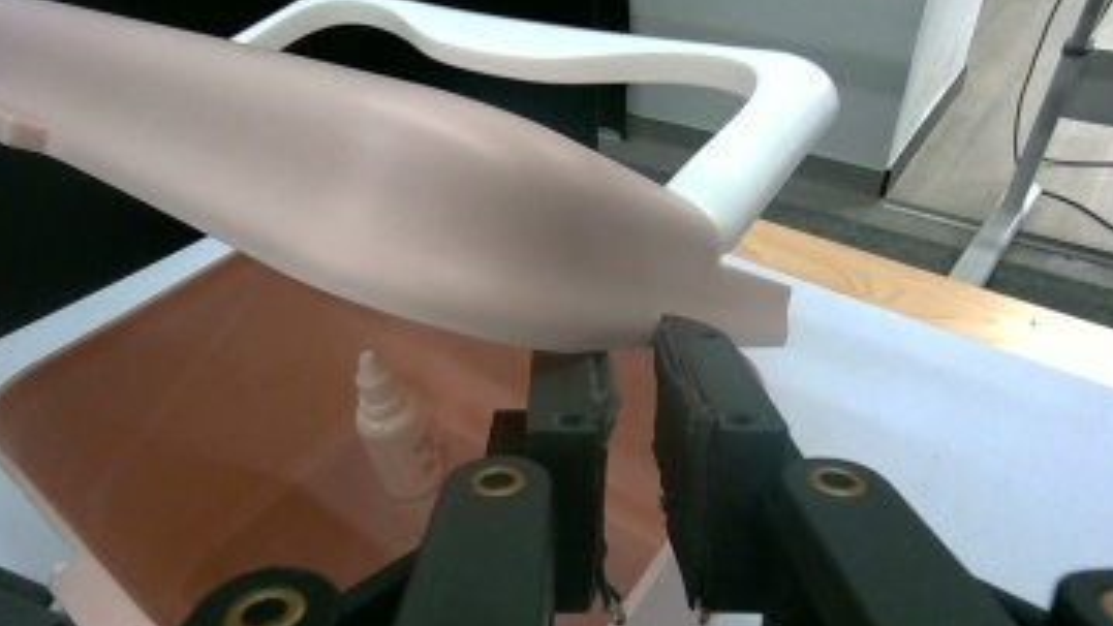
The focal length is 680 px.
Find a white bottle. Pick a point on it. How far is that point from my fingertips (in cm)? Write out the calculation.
Where the fingertips would meet: pixel (622, 373), depth ≈ 11.2 cm
White bottle: pixel (395, 432), depth ≈ 29.7 cm
Ahead = object depth − fingertip depth = 29.7 − 11.2 = 18.5 cm
Right of the fingertips ≈ -8.5 cm
Down from the fingertips ≈ 3.7 cm
Straight-line distance = √(ahead² + right² + down²) = √(18.5² + (-8.5)² + 3.7²) = 20.7 cm
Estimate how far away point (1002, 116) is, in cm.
194.4
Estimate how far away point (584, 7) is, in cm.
149.0
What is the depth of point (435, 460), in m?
0.33
